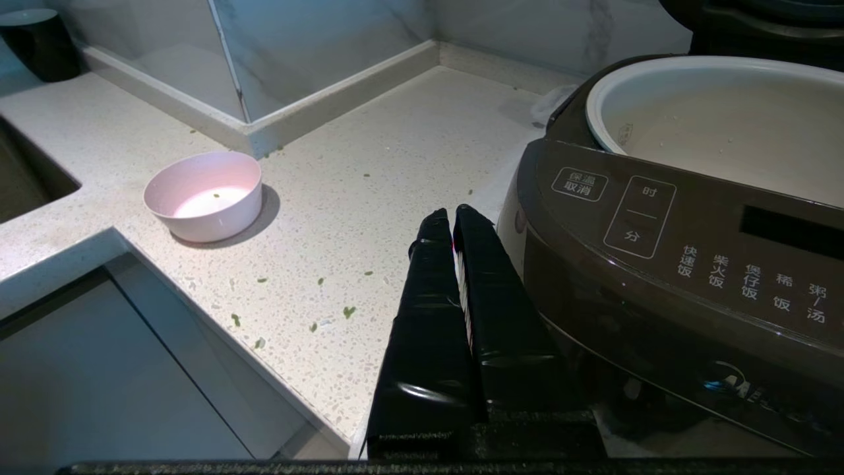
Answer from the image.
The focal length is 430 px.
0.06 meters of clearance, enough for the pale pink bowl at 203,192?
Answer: No
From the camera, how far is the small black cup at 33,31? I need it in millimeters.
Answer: Approximately 677 millimeters
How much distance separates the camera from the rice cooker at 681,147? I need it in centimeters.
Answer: Approximately 39.2 centimeters
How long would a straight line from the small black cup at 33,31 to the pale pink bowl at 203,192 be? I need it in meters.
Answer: Approximately 0.479 meters
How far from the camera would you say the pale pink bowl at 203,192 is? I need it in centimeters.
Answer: Approximately 51.0 centimeters
